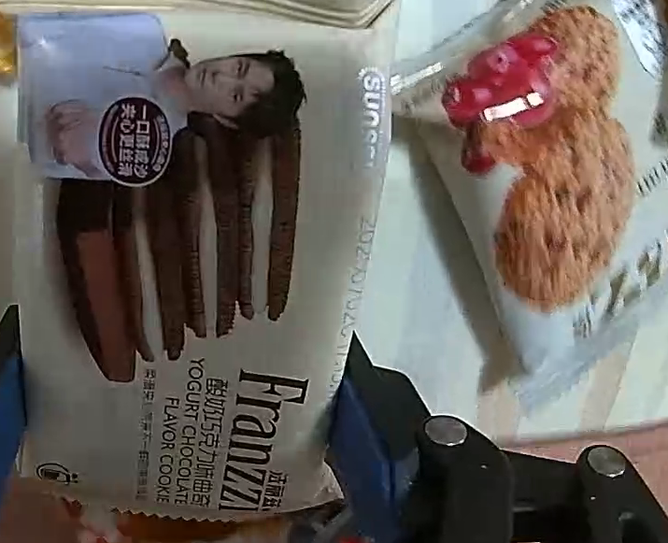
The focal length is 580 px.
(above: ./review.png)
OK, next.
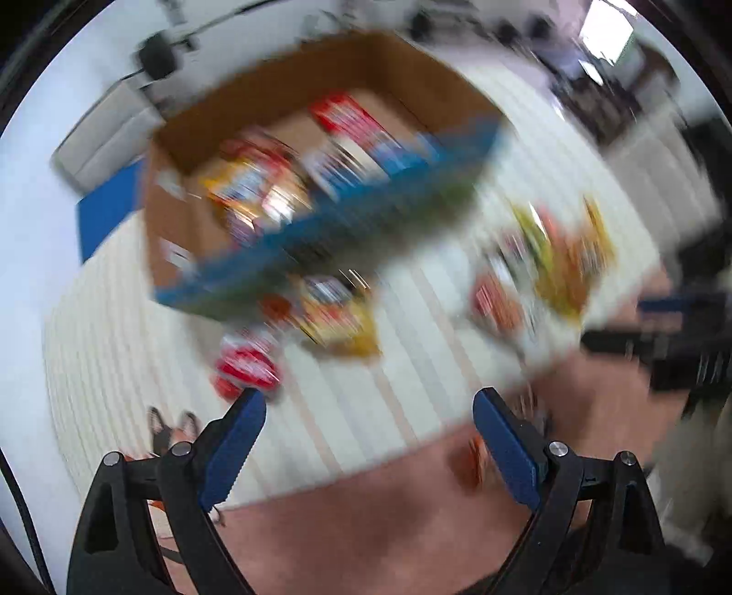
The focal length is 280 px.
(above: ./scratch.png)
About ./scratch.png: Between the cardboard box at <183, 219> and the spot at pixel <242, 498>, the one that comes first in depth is the spot at pixel <242, 498>.
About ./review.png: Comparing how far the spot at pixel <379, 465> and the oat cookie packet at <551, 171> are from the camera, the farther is the oat cookie packet at <551, 171>.
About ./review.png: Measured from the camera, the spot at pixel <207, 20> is 71 mm away.
